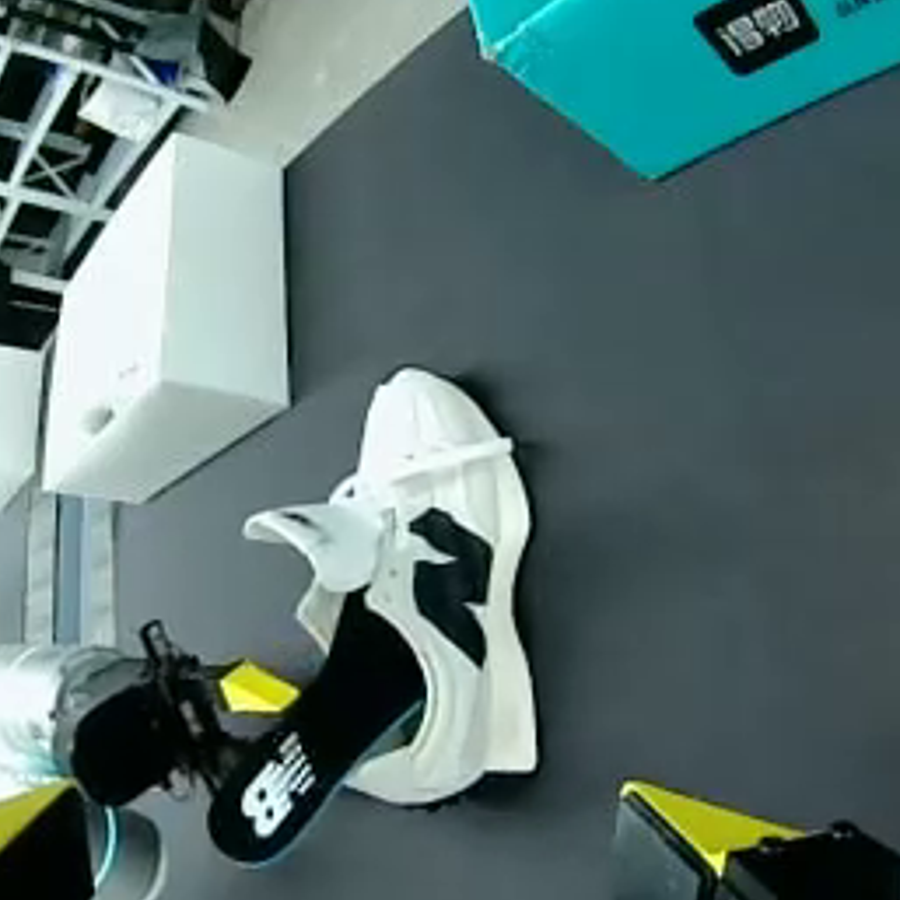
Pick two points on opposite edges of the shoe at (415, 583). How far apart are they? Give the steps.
Physical size: about 23.2 cm
Edges: (360, 445), (491, 769)
Size in the image = sqrt((491 - 360)^2 + (769 - 445)^2) = 349 px
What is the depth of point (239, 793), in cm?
35.1
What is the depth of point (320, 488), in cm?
65.2
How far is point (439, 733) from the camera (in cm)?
41.3
